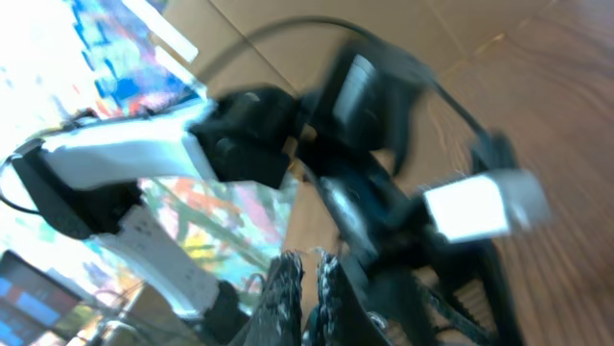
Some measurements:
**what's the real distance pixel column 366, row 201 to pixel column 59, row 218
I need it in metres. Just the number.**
0.311

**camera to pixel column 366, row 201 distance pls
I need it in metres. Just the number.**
0.215

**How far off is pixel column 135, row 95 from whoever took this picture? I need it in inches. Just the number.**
39.0

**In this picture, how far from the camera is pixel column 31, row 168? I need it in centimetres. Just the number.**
28.0

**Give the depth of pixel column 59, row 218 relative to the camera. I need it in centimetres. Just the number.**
31.5

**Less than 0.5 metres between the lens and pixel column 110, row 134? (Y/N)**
Y

